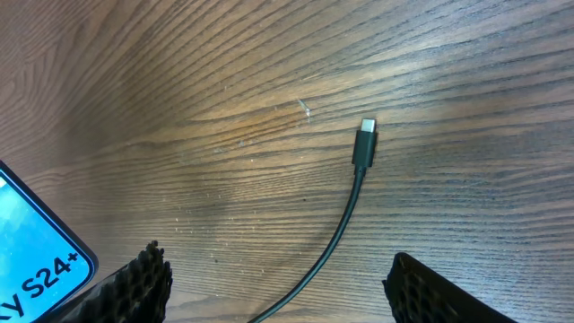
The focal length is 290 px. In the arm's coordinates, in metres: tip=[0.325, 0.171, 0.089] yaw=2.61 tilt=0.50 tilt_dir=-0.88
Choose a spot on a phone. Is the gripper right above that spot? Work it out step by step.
Phone: pixel (48, 263)
Going straight down, the gripper lands at: (353, 186)
Gap right in the picture: about -0.115 m
Gap up in the picture: about -0.025 m
Picture right, in the arm's axes = (cos(yaw), sin(yaw)) = (cos(2.61), sin(2.61)) = (-0.862, 0.507)
Picture up, in the arm's axes = (-sin(yaw), cos(yaw)) = (-0.507, -0.862)
Move = gap right * picture right + gap up * picture up = -0.115 * (-0.862, 0.507) + (-0.025) * (-0.507, -0.862) = (0.112, -0.037) m
Goal = tip + move = (0.325, 0.171) + (0.112, -0.037) = (0.437, 0.134) m
Length of the move = sqrt(0.112^2 + (-0.037)^2) = 0.118 m
Lined up (within 0.02 m)? 0.118 >= 0.02, so no
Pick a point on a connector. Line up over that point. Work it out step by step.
Connector: pixel (365, 139)
Going straight down, the gripper lands at: (353, 186)
Gap right in the picture: about 0.004 m
Gap up in the picture: about 0.028 m
Picture right, in the arm's axes = (cos(yaw), sin(yaw)) = (cos(2.61), sin(2.61)) = (-0.862, 0.507)
Picture up, in the arm's axes = (-sin(yaw), cos(yaw)) = (-0.507, -0.862)
Move = gap right * picture right + gap up * picture up = 0.004 * (-0.862, 0.507) + 0.028 * (-0.507, -0.862) = (-0.018, -0.022) m
Goal = tip + move = (0.325, 0.171) + (-0.018, -0.022) = (0.307, 0.149) m
Length of the move = sqrt((-0.018)^2 + (-0.022)^2) = 0.028 m
Lined up to begin with (within 0.02 m)? 0.028 >= 0.02, so no
